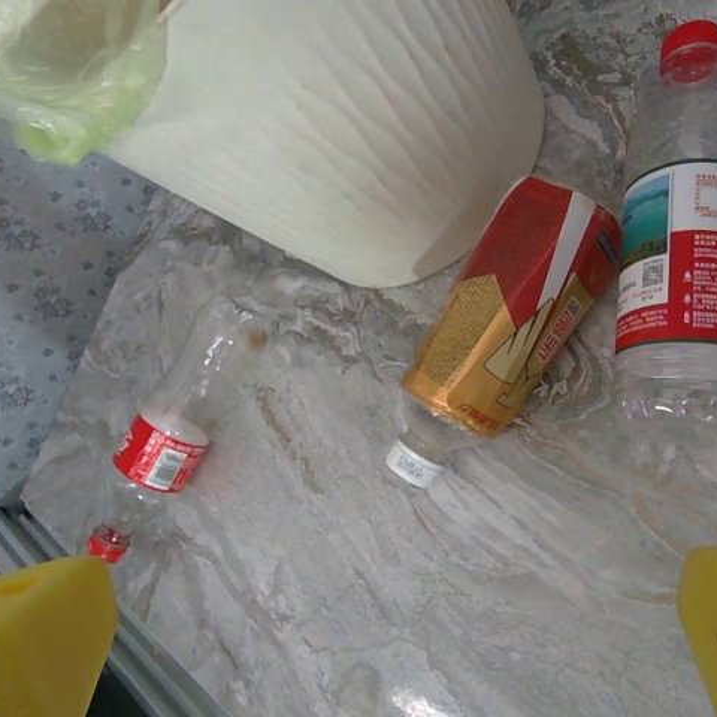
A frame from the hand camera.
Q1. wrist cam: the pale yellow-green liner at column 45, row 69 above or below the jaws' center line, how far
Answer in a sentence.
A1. The up/down offset of the pale yellow-green liner at column 45, row 69 from the tool axis, in the end effector's frame, is 78 millimetres up.

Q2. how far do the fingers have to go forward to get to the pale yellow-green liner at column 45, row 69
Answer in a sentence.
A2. The gripper's remaining advance to be level with the pale yellow-green liner at column 45, row 69 is 162 millimetres.

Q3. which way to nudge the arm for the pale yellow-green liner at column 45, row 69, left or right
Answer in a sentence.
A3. To reach the pale yellow-green liner at column 45, row 69, the hand has to go left.

